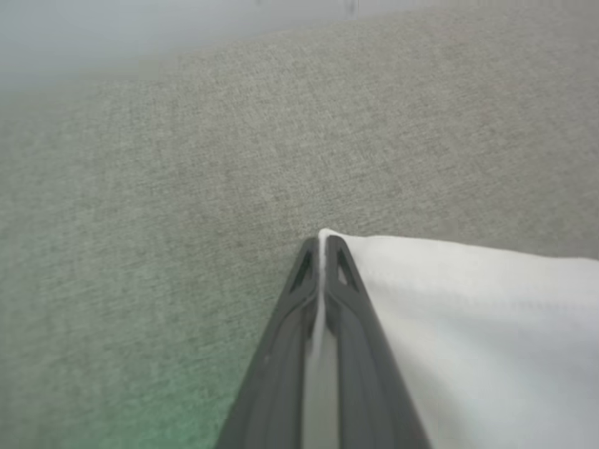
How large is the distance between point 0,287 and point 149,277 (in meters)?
0.042

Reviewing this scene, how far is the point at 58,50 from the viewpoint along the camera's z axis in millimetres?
138

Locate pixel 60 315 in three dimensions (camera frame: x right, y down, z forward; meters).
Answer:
(-0.064, 0.024, 0.081)

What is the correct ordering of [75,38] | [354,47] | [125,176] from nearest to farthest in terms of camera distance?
[125,176] → [354,47] → [75,38]

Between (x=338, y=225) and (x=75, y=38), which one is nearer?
(x=338, y=225)

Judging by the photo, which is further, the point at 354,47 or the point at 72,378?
the point at 354,47

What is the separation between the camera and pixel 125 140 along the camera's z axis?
0.343 feet

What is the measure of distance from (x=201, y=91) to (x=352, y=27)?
0.071 m

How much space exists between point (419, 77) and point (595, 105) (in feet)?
0.241

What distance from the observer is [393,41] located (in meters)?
0.126

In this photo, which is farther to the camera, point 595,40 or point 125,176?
point 595,40

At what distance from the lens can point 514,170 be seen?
3.89 inches

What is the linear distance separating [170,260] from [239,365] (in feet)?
0.115

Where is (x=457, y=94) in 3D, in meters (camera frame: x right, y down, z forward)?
(0.060, -0.050, 0.113)

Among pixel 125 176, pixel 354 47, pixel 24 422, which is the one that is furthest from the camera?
pixel 354 47

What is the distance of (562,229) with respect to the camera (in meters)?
0.091

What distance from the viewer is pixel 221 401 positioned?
73mm

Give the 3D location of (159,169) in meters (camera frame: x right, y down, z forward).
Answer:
(-0.044, -0.017, 0.099)

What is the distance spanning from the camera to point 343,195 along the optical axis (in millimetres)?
95

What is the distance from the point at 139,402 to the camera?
2.88 inches

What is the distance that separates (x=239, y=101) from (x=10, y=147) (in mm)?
79

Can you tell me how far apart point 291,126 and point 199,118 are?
32 mm

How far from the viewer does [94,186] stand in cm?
9.7
